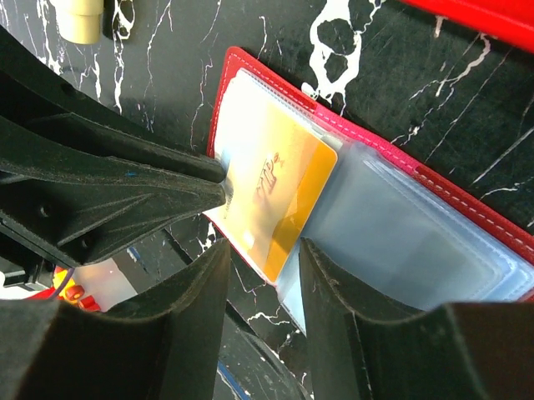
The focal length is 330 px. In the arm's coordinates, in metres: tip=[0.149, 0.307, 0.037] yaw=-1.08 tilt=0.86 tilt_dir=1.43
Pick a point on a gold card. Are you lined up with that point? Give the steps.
Gold card: at (279, 208)
Spot straight below the gripper: (281, 237)
Gap right in the image ~ -0.001 m
Gap up in the image ~ 0.015 m
Image right, in the arm's axes = (cos(yaw), sin(yaw)) = (cos(-1.08), sin(-1.08)) = (0.471, -0.882)
Image up, in the arm's axes = (-sin(yaw), cos(yaw)) = (0.882, 0.471)
Move = gap right * image right + gap up * image up = -0.001 * (0.471, -0.882) + 0.015 * (0.882, 0.471) = (0.013, 0.008) m
Goal = tip + move = (0.149, 0.307) + (0.013, 0.008) = (0.162, 0.315) m
Distance to move = sqrt(0.013**2 + 0.008**2) = 0.015 m
Lined up (within 0.02 m)? 0.015 < 0.02, so yes
